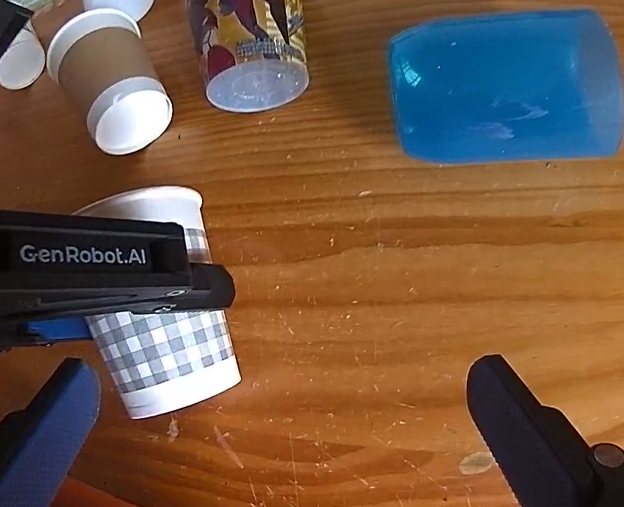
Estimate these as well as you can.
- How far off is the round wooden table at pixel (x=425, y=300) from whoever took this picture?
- It's 20.6 cm away.
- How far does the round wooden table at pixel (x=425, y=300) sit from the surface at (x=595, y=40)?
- Roughly 14.0 cm in a straight line.
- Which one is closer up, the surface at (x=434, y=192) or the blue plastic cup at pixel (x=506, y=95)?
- Should be the blue plastic cup at pixel (x=506, y=95).
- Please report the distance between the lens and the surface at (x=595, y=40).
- About 14.4 cm from the camera.
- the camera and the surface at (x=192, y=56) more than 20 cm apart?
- Yes
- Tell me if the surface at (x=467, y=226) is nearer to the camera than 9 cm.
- No
